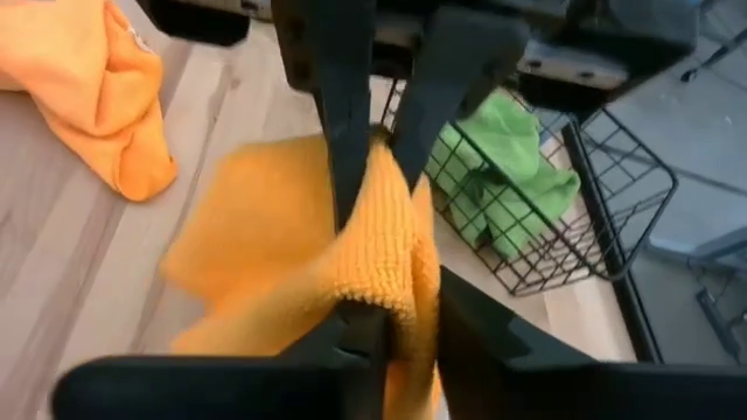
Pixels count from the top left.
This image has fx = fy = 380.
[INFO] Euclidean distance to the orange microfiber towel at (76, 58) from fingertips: 0.359 m
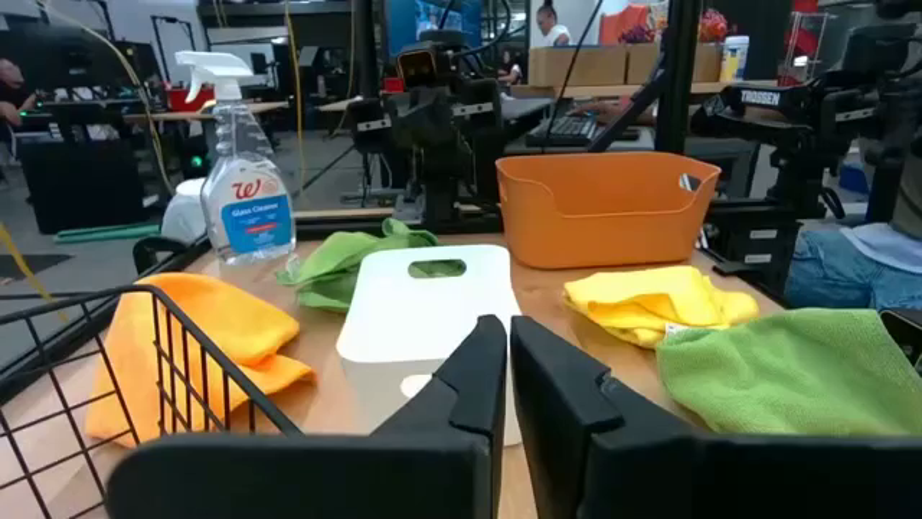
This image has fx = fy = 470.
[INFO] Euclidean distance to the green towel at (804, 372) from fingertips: 0.304 m
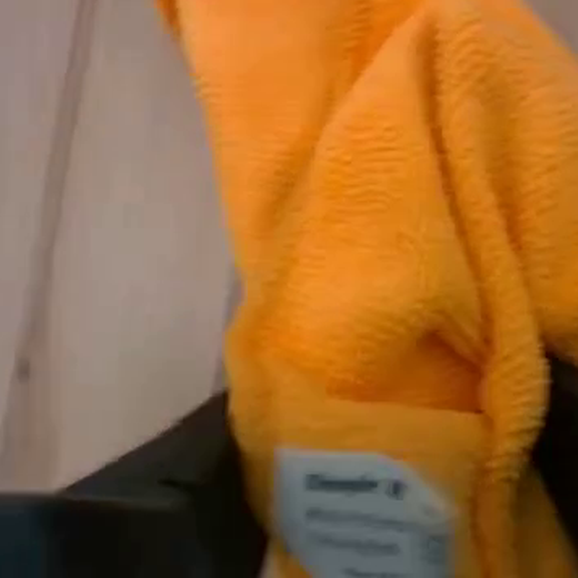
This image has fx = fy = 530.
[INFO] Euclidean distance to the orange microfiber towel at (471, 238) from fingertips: 0.038 m
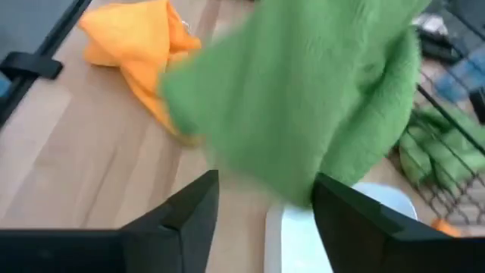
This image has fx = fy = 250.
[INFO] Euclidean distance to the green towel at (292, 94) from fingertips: 0.038 m
